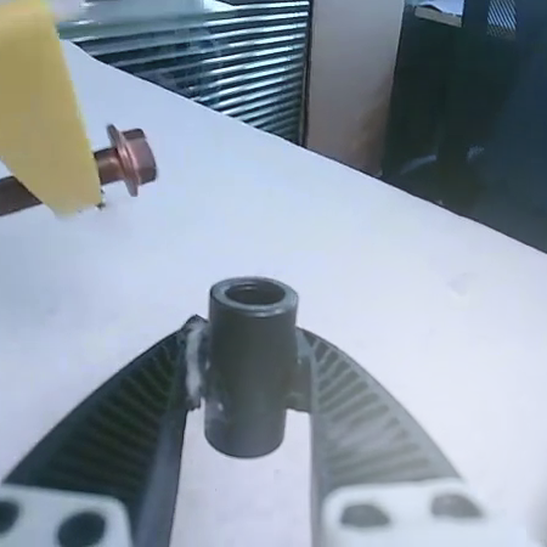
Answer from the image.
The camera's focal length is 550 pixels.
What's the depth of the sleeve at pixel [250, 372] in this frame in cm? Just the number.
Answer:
12.1
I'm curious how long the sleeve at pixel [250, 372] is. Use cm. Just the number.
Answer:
4.2
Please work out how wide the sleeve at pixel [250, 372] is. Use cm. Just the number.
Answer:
2.2
